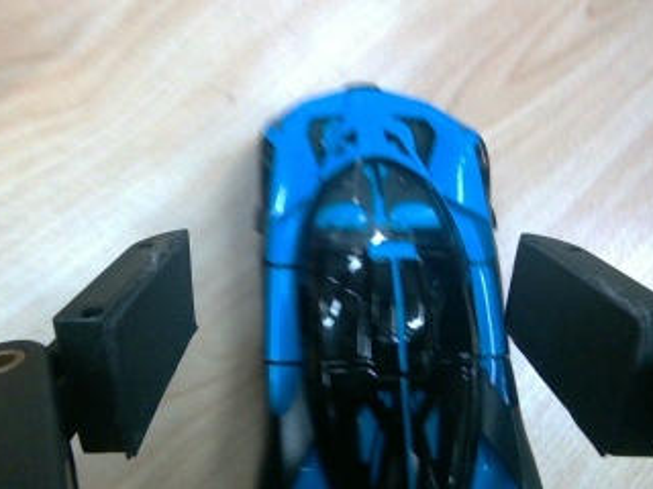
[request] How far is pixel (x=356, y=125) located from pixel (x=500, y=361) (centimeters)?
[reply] 7.4 centimeters
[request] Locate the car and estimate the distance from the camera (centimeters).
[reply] (x=376, y=296), 10.7 centimeters
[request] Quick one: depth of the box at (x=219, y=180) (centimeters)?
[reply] Not in this picture
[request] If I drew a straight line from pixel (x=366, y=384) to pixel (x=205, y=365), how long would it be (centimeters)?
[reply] 5.4 centimeters
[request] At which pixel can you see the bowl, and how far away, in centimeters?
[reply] Not visible
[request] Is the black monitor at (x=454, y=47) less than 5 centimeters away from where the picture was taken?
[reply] Black monitor not visible
